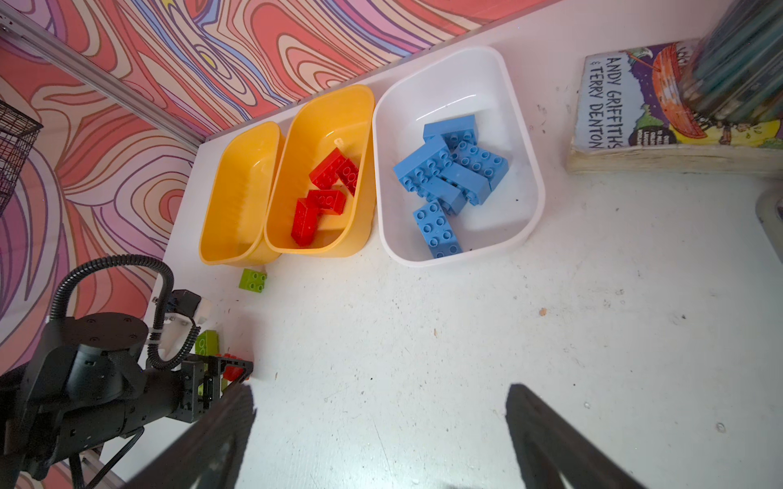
Could you tell me how far to the left or right the small green lego at (x=252, y=280) is from the fingers?
7.8in to the left
